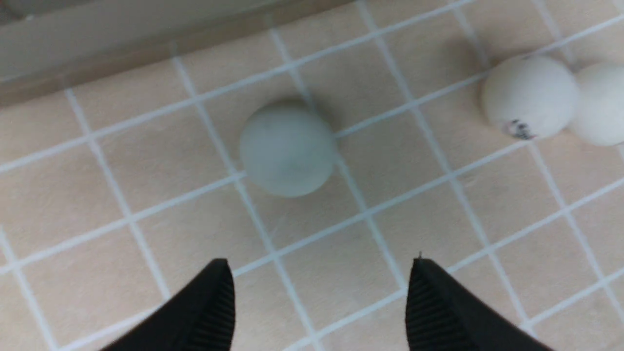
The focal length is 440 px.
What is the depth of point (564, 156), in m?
0.220
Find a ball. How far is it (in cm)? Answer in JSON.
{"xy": [529, 93], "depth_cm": 18.2}
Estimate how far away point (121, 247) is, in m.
0.176
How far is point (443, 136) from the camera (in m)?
0.209
